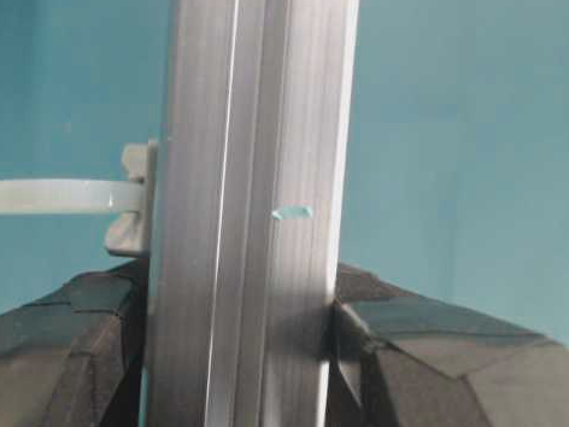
foreground pick, the surface at <389, 228> vs the surface at <314, 53> ... The surface at <314, 53>.
larger camera distance the surface at <181, 197> or the surface at <563, 293> ... The surface at <563, 293>.
the surface at <314, 53> to the surface at <218, 123> dist ... 0.018 meters.
the surface at <218, 123> distance from viewpoint ... 0.116 meters.
the surface at <35, 81> vs the surface at <557, 174> farther ... The surface at <557, 174>.
line length the surface at <557, 174> to the surface at <35, 81> ... 0.325 meters.
